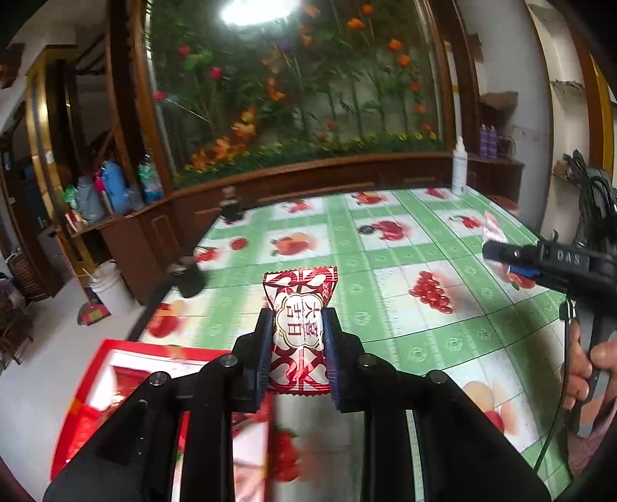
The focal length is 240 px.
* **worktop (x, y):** [424, 347]
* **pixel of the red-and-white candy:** [300, 326]
